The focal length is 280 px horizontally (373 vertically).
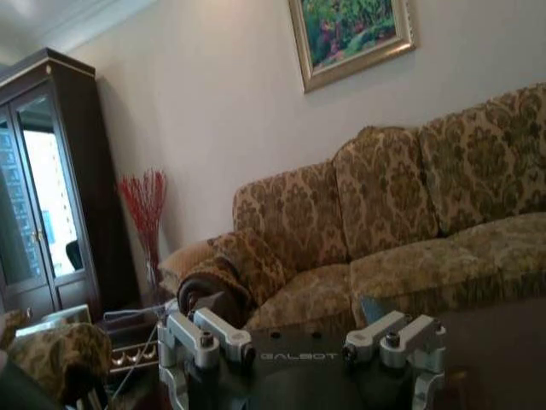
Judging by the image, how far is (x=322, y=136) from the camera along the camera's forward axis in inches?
79.88

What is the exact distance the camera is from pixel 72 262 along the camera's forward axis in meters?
2.19

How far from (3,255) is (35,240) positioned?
0.40 meters

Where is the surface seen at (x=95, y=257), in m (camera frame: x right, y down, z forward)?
(-1.403, 0.274, 2.122)

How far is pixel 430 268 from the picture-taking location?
3.672 feet

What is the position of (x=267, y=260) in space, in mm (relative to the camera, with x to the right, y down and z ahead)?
(-51, 207, 1541)

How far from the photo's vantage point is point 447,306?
40.56 inches

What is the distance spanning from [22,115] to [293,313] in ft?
8.06

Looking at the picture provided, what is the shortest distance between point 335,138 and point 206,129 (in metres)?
1.02

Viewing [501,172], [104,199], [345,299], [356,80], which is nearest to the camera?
[345,299]

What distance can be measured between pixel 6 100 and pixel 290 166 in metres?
2.27

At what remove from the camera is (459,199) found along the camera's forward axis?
4.999 ft

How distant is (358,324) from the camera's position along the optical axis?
1.12 metres

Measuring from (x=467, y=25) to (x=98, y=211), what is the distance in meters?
2.85

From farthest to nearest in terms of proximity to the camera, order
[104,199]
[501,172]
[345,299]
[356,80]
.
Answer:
1. [104,199]
2. [356,80]
3. [501,172]
4. [345,299]

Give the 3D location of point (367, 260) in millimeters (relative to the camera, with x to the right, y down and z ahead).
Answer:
(502, 207, 1537)

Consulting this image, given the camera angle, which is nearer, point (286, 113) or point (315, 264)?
point (315, 264)

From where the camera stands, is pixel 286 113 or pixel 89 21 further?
pixel 89 21

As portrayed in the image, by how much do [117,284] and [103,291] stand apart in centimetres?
14.1

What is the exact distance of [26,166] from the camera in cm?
218.5

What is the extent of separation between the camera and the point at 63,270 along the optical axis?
2209 millimetres

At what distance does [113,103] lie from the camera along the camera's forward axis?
2447 millimetres

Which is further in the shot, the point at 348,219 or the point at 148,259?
the point at 148,259
